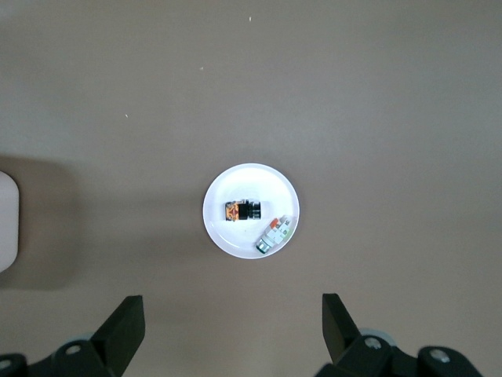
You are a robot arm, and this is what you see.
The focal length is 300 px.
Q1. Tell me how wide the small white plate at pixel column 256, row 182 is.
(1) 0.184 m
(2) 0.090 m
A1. 1

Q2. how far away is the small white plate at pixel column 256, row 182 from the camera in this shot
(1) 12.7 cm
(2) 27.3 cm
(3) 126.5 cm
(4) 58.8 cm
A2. 4

